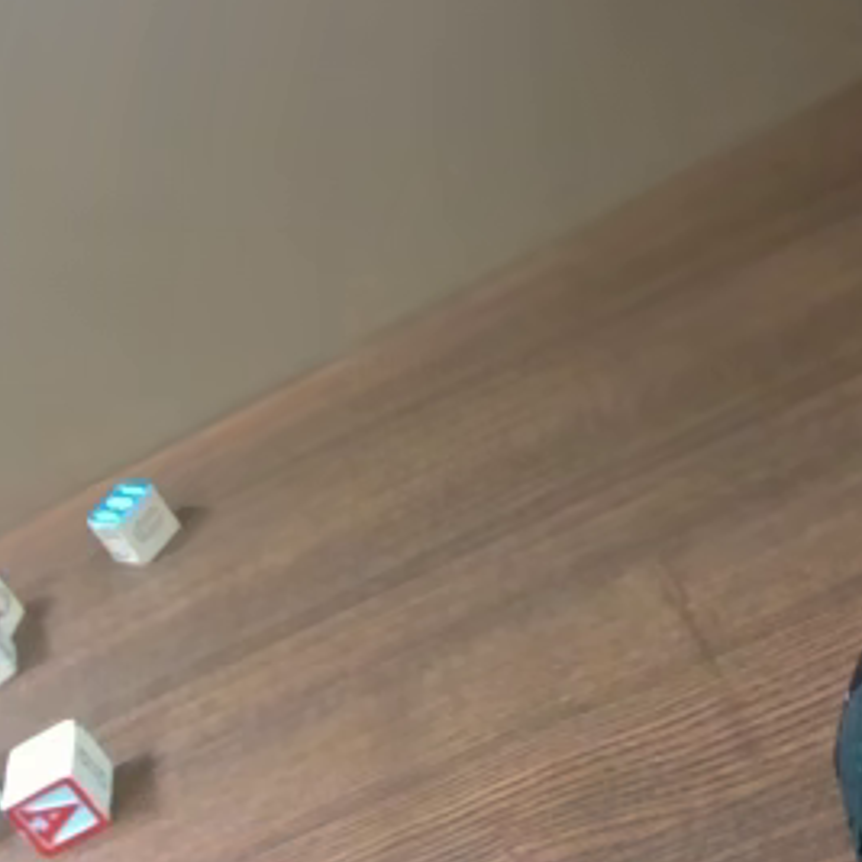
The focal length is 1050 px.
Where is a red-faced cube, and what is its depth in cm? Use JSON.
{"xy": [62, 773], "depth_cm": 37.7}
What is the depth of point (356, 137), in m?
0.597
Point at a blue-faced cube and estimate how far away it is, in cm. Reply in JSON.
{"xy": [133, 524], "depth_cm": 54.0}
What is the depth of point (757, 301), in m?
0.472
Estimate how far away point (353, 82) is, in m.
0.586
